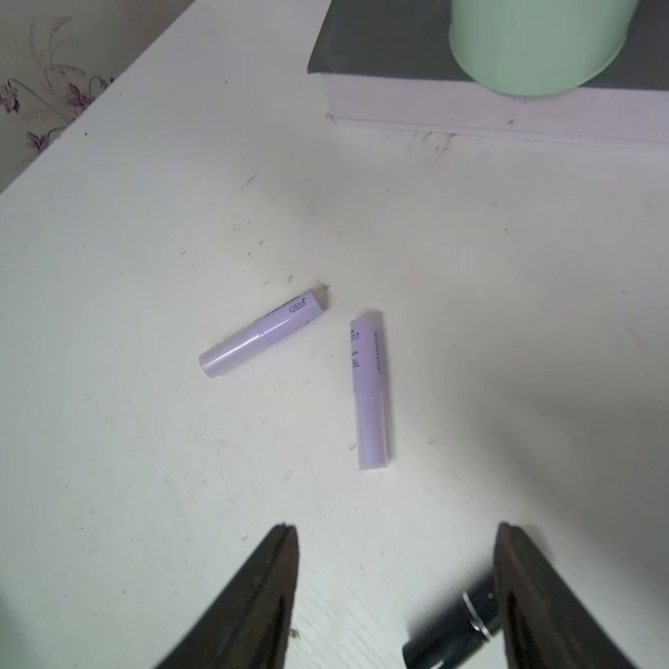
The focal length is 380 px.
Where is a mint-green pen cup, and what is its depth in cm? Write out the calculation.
Position in the image: (528, 47)
Opposite edges: (451, 47), (621, 47)
Apparent size = 621 - 451 = 170 px
Actual size ≈ 9.7 cm
Depth = focal length · actual size / apparent size = 380 · 9.7 / 170 = 21.7 cm
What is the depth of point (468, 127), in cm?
26.7
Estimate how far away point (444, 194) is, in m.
0.26
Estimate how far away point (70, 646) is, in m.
0.21
